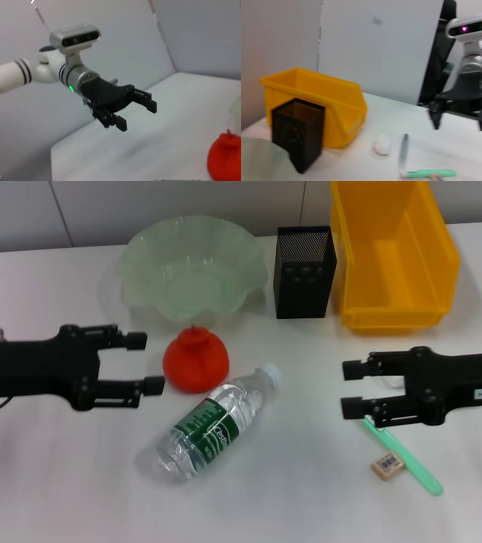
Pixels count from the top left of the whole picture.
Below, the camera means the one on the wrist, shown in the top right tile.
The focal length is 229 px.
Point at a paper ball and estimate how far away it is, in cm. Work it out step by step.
Position in the image: (382, 144)
Edge pixels: (381, 133), (381, 155)
Span in pixels = 155 - 133 = 22 px
Physical span: about 4.8 cm
Distance = focal length * physical span / span in pixels = 229 * 4.8 / 22 = 50.0 cm
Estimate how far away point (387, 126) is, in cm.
64.0
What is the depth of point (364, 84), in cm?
88.0
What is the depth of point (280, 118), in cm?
39.7
